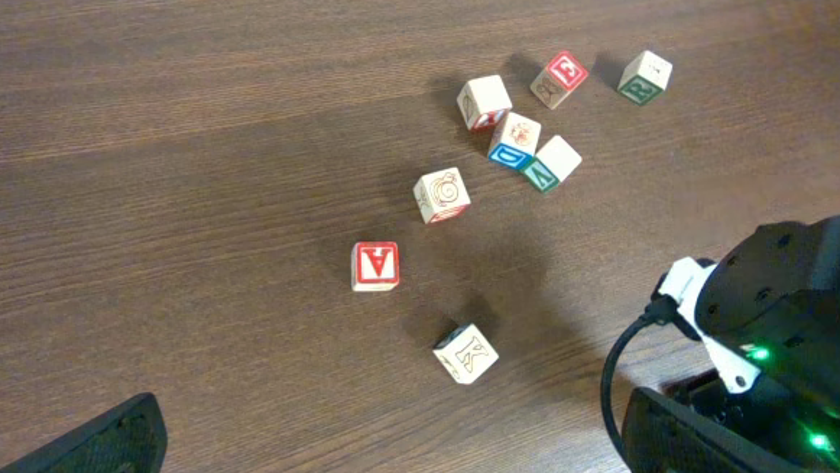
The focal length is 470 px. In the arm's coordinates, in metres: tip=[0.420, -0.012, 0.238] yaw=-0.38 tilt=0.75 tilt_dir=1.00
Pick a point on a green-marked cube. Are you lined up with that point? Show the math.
Green-marked cube: at (645, 78)
Spot straight below the gripper: (332, 392)
Error right in the image ≈ 0.266 m
Error up in the image ≈ 0.273 m
Image right, in the arm's axes = (cos(yaw), sin(yaw)) = (cos(-0.38), sin(-0.38)) = (0.929, -0.371)
Image up, in the arm's axes = (-sin(yaw), cos(yaw)) = (0.371, 0.929)
Move = error right × image right + error up × image up = 0.266 × (0.929, -0.371) + 0.273 × (0.371, 0.929) = (0.348, 0.155) m
New position = tip + move = (0.420, -0.012) + (0.348, 0.155) = (0.768, 0.143) m
Distance to move = √(0.348² + 0.155²) = 0.381 m
Lined up (within 0.02 m)? 0.381 ≥ 0.02, so no
